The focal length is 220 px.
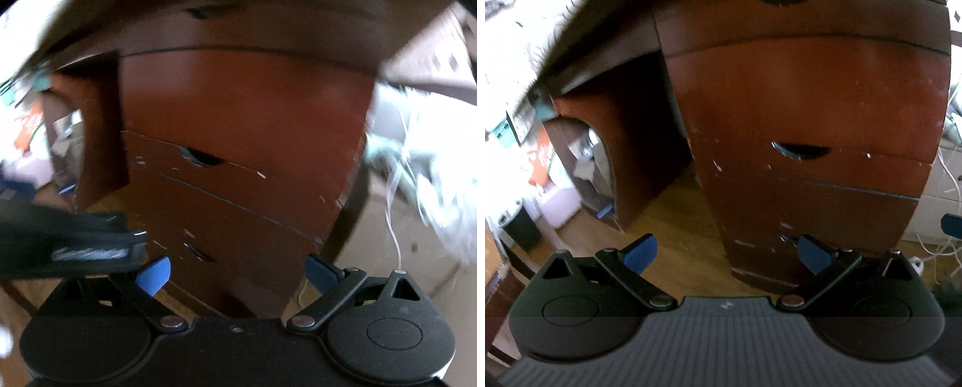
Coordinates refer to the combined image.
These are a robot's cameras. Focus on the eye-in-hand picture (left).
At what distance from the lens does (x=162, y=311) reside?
0.062 m

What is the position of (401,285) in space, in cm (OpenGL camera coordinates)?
(7.1, -3.5, -7.6)

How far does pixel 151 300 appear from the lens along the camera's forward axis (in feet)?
0.220

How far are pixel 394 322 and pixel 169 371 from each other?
0.206 feet

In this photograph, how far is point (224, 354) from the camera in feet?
0.147

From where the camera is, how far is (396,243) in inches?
21.46

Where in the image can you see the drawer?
(227, 184)

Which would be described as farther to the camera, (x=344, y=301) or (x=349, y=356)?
(x=344, y=301)

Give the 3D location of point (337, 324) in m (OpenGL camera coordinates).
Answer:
(0.027, -0.034, -0.054)

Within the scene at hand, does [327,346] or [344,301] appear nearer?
[327,346]

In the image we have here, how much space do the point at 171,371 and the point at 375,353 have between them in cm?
4.9

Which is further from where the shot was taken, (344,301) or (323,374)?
(344,301)

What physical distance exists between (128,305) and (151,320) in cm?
1.3

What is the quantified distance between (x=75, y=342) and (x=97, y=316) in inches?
0.58

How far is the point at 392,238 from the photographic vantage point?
1.794 feet

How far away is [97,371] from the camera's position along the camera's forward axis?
31 millimetres

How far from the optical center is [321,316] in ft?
0.199

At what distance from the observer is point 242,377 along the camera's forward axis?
38 millimetres
